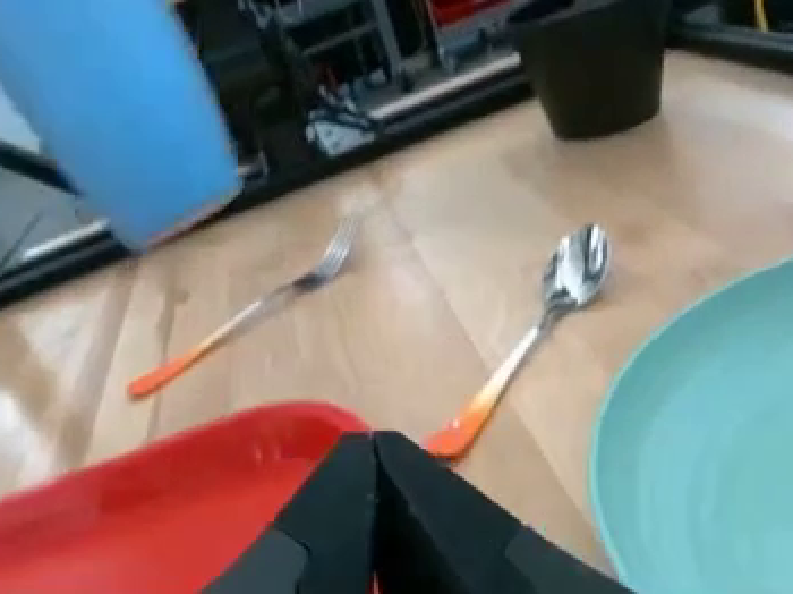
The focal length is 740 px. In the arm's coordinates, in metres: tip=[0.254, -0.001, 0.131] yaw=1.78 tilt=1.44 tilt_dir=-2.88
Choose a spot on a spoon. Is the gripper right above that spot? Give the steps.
Spoon: pixel (542, 329)
Where the gripper would land: below the picture
Gap right in the picture ≈ 0.067 m
Gap up in the picture ≈ 0.237 m
Picture right, in the arm's axes = (cos(yaw), sin(yaw)) = (cos(1.78), sin(1.78)) = (-0.208, 0.978)
Picture up, in the arm's axes = (-sin(yaw), cos(yaw)) = (-0.978, -0.208)
Move = gap right · picture right + gap up · picture up = 0.067 · (-0.208, 0.978) + 0.237 · (-0.978, -0.208) = (-0.246, 0.016) m
Target = tip + move = (0.254, -0.001) + (-0.246, 0.016) = (0.008, 0.015) m
Distance to move = √((-0.246)² + 0.016²) = 0.247 m
Lined up (within 0.02 m)? 0.247 ≥ 0.02, so no
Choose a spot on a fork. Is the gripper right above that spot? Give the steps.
Fork: pixel (184, 363)
Where the gripper would land: below the picture
Gap right in the picture ≈ -0.142 m
Gap up in the picture ≈ 0.327 m
Picture right, in the arm's axes = (cos(yaw), sin(yaw)) = (cos(1.78), sin(1.78)) = (-0.208, 0.978)
Picture up, in the arm's axes = (-sin(yaw), cos(yaw)) = (-0.978, -0.208)
Move = gap right · picture right + gap up · picture up = -0.142 · (-0.208, 0.978) + 0.327 · (-0.978, -0.208) = (-0.290, -0.207) m
Target = tip + move = (0.254, -0.001) + (-0.290, -0.207) = (-0.036, -0.208) m
Distance to move = √((-0.290)² + (-0.207)²) = 0.356 m
Lined up (within 0.02 m)? 0.356 ≥ 0.02, so no
